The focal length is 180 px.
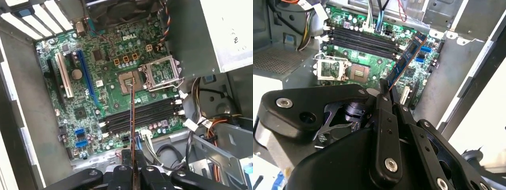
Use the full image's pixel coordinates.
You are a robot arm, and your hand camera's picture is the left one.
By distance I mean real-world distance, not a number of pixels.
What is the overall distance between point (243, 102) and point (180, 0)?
0.225m

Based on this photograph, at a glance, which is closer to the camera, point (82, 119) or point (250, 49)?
point (250, 49)

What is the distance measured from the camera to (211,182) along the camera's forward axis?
99mm

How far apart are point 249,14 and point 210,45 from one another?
0.056 m

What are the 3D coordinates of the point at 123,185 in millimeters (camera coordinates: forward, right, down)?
(93, -1, 47)

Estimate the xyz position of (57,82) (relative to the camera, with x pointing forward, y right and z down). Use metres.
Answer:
(0.343, -0.131, -0.023)

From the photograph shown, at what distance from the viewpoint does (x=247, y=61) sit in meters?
0.221

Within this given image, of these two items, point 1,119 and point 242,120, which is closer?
point 1,119

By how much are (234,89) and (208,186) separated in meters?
0.325

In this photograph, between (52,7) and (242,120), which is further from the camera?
(242,120)

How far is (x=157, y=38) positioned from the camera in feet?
1.176

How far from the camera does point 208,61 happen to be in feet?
0.788

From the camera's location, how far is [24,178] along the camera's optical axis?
0.654ft

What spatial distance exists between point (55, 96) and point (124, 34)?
0.591ft

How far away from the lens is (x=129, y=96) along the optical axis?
0.358 m

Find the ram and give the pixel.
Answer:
(132,116)

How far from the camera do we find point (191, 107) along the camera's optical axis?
374 mm

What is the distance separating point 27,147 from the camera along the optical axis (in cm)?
20.2

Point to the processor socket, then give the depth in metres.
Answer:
(129,81), 0.356 metres
